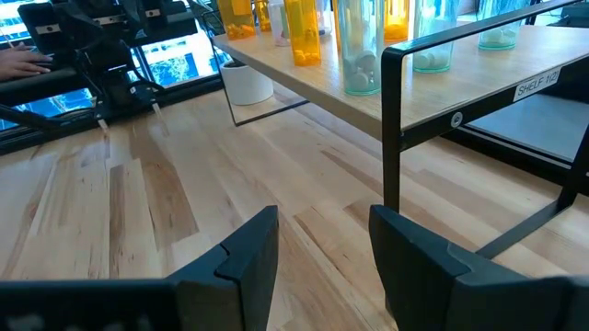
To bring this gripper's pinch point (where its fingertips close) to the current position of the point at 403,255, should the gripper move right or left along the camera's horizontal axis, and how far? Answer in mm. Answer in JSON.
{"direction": "right", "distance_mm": 17}

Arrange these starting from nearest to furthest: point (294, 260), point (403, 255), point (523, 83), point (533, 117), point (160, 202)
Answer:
point (403, 255)
point (523, 83)
point (294, 260)
point (160, 202)
point (533, 117)

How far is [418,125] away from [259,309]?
103 mm

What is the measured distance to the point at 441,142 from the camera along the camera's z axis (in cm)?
38.4

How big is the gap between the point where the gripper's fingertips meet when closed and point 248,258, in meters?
0.048

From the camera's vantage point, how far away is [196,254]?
0.922 ft

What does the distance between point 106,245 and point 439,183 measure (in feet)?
1.173

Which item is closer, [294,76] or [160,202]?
[294,76]

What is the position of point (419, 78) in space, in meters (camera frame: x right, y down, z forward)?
(0.072, -0.052, 0.179)

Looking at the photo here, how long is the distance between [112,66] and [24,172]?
0.799 feet

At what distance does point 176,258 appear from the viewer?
279 mm

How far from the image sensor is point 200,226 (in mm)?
313

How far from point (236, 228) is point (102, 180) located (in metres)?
0.251

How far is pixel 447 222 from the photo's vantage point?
0.887 feet

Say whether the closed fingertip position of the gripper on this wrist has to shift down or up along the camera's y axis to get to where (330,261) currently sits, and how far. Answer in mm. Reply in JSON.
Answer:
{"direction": "down", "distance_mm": 63}

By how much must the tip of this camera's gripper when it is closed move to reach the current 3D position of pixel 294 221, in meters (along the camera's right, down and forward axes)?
(-0.016, 0.037, 0.191)

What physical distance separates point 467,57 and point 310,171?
213 millimetres

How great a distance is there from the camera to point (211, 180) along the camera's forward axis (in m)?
0.382

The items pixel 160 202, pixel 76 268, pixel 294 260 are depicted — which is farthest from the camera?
pixel 160 202

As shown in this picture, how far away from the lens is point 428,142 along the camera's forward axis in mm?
386

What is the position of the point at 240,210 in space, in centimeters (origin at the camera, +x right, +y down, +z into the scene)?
(-6.5, 4.9, 32.6)

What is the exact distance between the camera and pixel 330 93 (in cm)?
18.1

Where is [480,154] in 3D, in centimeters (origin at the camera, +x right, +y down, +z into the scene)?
(21.4, -1.3, 35.0)

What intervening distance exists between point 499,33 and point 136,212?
385 mm

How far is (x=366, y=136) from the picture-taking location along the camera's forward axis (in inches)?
16.61

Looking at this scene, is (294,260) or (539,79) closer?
(539,79)

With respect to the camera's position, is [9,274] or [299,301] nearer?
[299,301]
